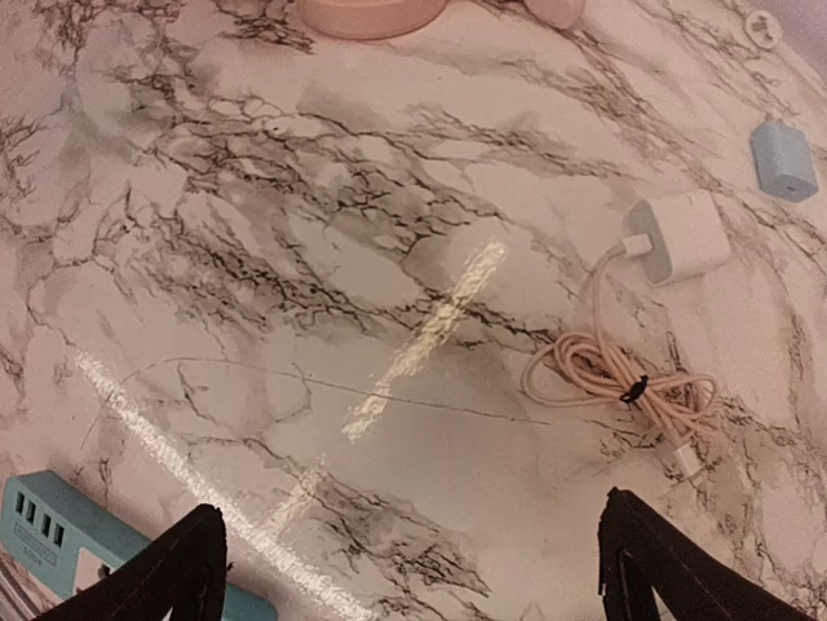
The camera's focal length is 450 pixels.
To come in line with the gripper, the smaller adapter at <681, 225> has to travel across the image to the left.
Horizontally in the image, the teal socket block at <53, 527> is, relative to the smaller adapter at <681, 225>, to the left.
Sliding the smaller adapter at <681, 225> over to the teal socket block at <53, 527> would move it in the image in this vertical direction: down.
